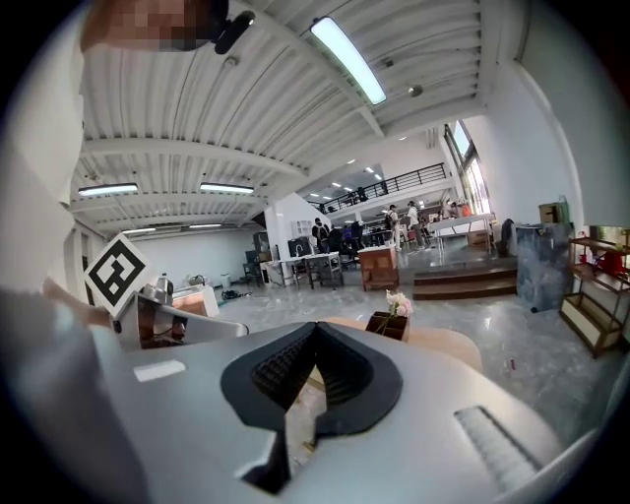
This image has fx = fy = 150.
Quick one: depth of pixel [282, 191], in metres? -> 3.901 metres.
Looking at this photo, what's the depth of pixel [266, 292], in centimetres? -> 379.2 centimetres.
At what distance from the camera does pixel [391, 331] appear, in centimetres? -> 59.6 centimetres.
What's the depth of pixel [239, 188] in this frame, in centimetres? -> 279.6 centimetres.
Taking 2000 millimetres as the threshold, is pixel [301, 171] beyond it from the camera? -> Yes.
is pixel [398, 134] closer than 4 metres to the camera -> Yes.
